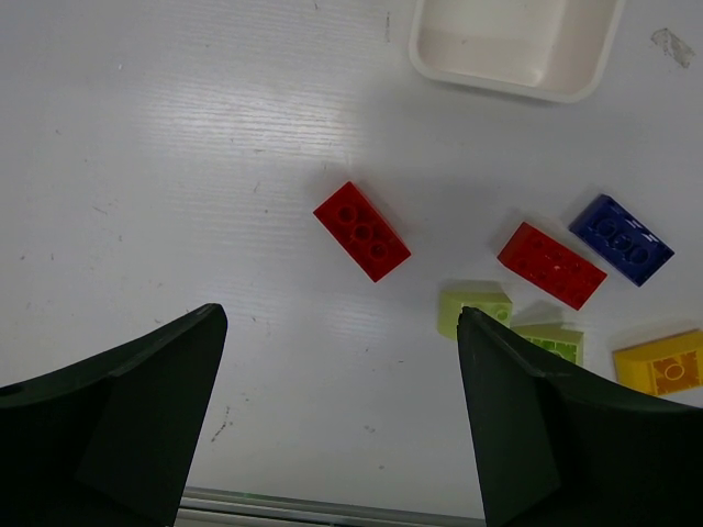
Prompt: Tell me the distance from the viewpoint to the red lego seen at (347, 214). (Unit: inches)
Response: 11.1 inches.

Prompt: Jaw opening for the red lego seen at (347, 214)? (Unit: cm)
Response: 3.1 centimetres.

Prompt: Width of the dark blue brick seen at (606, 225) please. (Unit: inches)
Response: 1.2 inches.

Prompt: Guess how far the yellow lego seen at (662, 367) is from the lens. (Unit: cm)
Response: 30.5 centimetres.

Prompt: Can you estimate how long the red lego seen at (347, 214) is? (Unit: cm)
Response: 6.2 centimetres.

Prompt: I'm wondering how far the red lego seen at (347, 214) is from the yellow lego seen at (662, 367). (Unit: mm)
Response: 250 millimetres.

